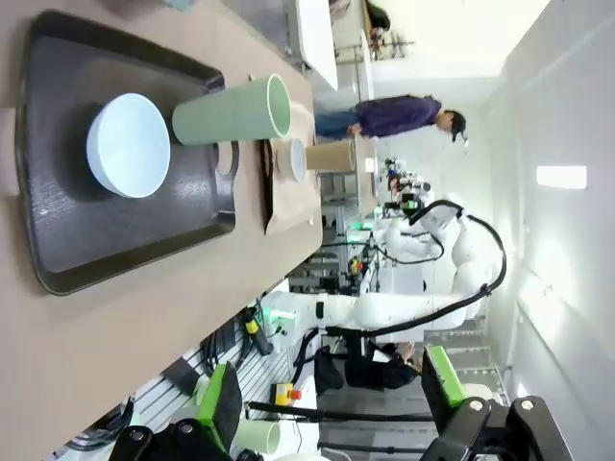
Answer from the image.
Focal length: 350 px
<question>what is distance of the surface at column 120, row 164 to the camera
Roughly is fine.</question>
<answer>~338 millimeters</answer>
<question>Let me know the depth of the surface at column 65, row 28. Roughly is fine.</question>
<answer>~267 millimeters</answer>
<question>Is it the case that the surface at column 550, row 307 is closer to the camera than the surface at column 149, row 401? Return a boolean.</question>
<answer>false</answer>
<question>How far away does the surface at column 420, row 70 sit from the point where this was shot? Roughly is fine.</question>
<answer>~4557 millimeters</answer>
